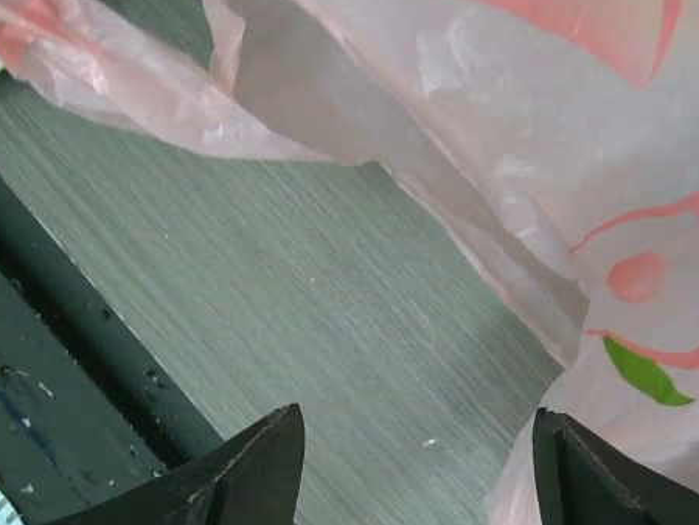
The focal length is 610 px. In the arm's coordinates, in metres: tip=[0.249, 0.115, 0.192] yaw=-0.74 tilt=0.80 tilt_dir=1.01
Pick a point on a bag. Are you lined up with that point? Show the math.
Bag: pixel (662, 184)
Spot straight below the gripper: (486, 356)
Offset right in the picture ≈ 0.064 m
Offset up in the picture ≈ 0.065 m
Picture right, in the arm's axes = (cos(yaw), sin(yaw)) = (cos(-0.74), sin(-0.74)) = (0.738, -0.674)
Picture up, in the arm's axes = (-sin(yaw), cos(yaw)) = (0.674, 0.738)
Move = offset right × picture right + offset up × picture up = 0.064 × (0.738, -0.674) + 0.065 × (0.674, 0.738) = (0.091, 0.005) m
Target = tip + move = (0.249, 0.115) + (0.091, 0.005) = (0.340, 0.120) m
Distance to move = √(0.091² + 0.005²) = 0.091 m
Lined up (within 0.02 m)? 0.091 ≥ 0.02, so no
